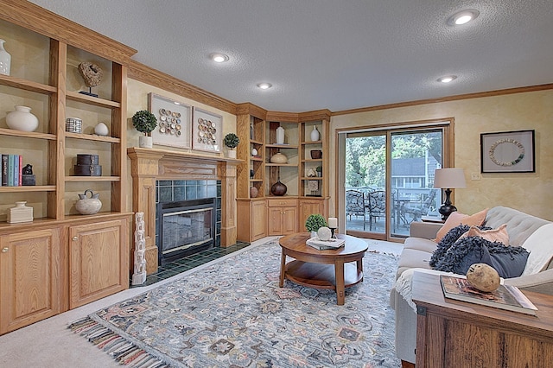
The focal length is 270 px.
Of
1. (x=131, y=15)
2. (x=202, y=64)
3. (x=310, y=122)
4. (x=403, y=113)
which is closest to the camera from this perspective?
(x=131, y=15)

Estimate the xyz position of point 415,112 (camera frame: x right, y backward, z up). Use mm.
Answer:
(2412, -4633, 1240)

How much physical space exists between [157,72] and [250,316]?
3.06 meters

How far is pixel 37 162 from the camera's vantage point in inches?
94.9

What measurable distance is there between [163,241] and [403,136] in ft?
14.7

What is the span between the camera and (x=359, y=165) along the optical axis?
545 cm

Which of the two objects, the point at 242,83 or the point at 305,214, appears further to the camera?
the point at 305,214

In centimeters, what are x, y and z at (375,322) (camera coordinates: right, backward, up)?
(80, -216, -112)

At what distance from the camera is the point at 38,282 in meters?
2.18

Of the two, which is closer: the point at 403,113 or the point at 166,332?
the point at 166,332

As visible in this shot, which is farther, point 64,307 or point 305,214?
point 305,214

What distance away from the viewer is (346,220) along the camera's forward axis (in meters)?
5.62

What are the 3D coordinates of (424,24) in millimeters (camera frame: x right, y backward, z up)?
(1296, -2330, 1395)

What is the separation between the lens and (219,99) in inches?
177

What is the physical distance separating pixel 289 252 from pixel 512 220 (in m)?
1.98

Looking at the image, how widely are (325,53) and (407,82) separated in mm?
1551

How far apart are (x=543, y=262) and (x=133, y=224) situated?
356cm

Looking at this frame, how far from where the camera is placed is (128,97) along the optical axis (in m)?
3.20

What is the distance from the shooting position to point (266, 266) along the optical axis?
11.7 feet

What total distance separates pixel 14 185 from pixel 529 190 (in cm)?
606

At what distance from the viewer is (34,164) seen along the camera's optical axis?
240 centimetres

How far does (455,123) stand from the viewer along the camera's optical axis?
14.2 feet

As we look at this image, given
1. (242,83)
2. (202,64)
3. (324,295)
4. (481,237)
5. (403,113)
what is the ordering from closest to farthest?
(481,237) < (324,295) < (202,64) < (242,83) < (403,113)
